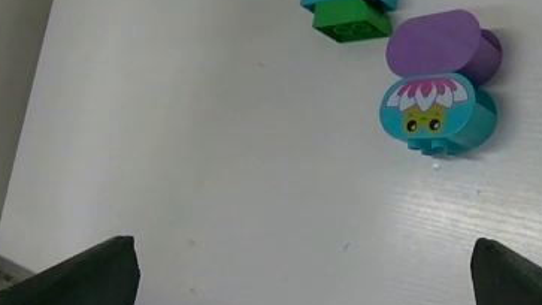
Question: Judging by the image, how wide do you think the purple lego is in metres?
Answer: 0.038 m

